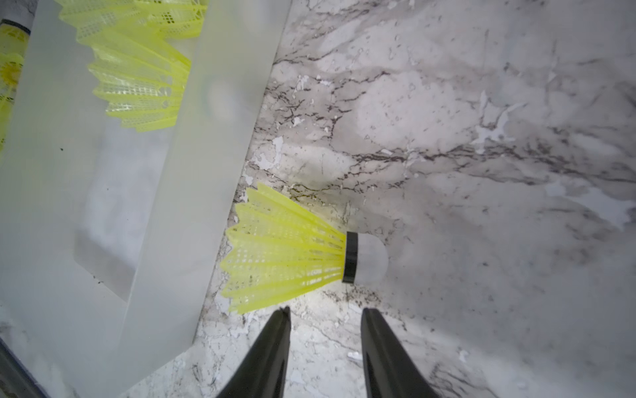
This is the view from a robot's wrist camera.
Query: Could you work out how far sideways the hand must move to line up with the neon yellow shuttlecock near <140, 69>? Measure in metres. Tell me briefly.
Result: That's 0.109 meters to the left.
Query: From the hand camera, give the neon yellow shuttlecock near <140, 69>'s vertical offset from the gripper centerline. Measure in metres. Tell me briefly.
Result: It's 0.092 meters up.
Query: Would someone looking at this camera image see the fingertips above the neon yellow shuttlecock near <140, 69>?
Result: No.
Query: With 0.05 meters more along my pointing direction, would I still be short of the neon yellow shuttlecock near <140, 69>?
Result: Yes
